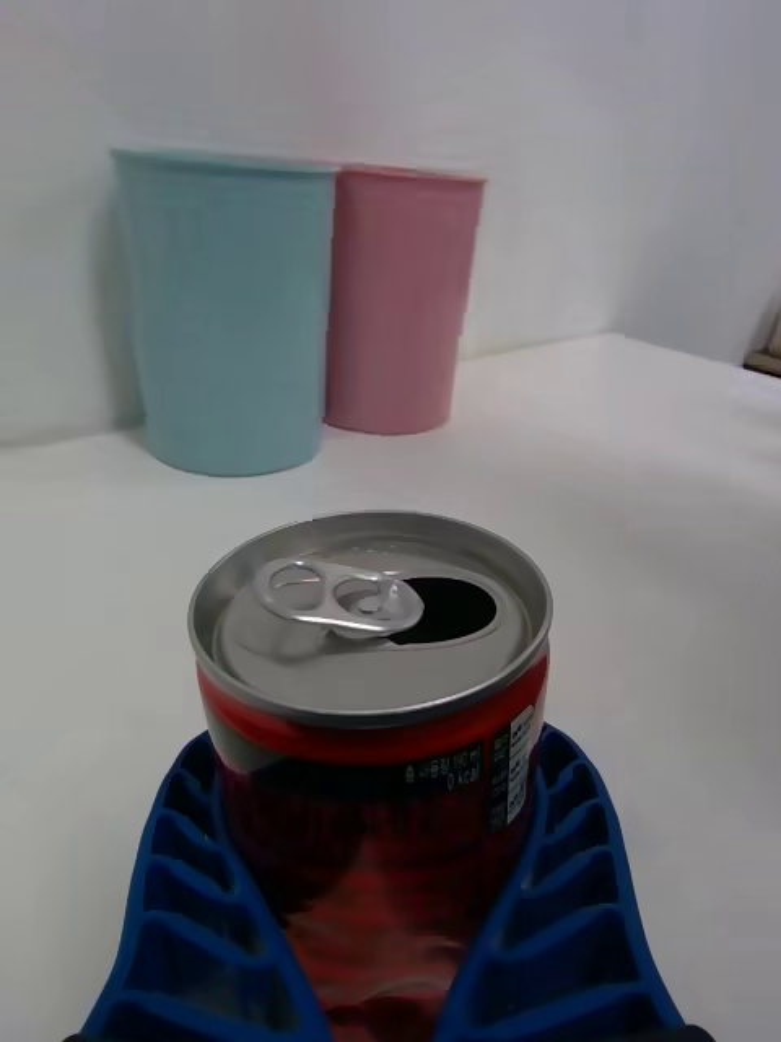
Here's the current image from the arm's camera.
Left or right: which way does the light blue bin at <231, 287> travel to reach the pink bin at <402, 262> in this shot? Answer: right
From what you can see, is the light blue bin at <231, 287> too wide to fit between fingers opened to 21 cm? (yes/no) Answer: no
